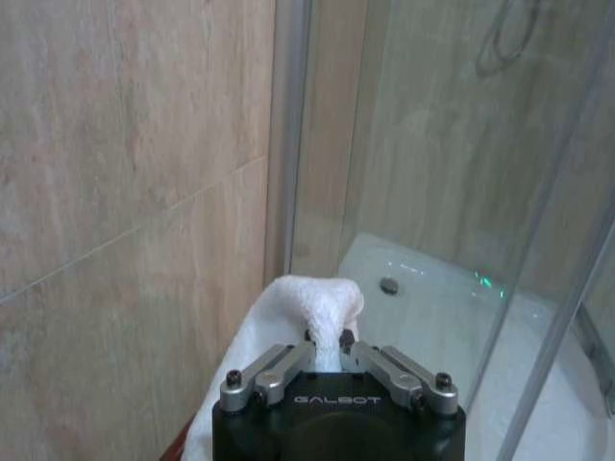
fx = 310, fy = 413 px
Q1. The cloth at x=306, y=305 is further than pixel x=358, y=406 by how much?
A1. approx. 6cm

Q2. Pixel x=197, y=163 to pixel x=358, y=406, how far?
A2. approx. 31cm

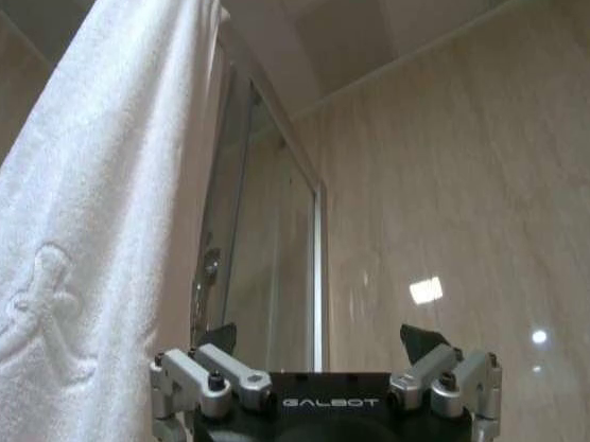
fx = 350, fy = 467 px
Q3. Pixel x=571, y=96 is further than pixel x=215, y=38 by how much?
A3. approx. 16cm

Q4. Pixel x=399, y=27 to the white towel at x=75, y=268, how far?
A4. approx. 113cm

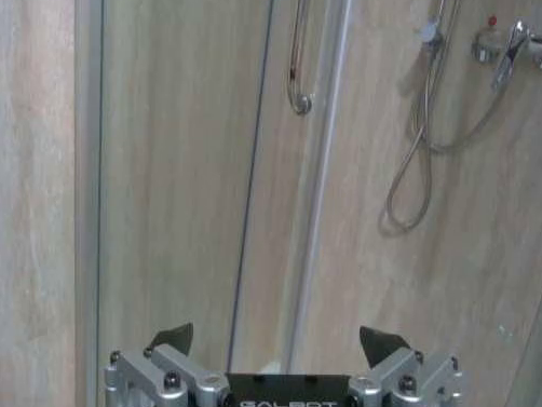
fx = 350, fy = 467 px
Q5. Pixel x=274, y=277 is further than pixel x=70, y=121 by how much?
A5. approx. 78cm

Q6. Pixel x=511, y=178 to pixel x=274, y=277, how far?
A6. approx. 81cm

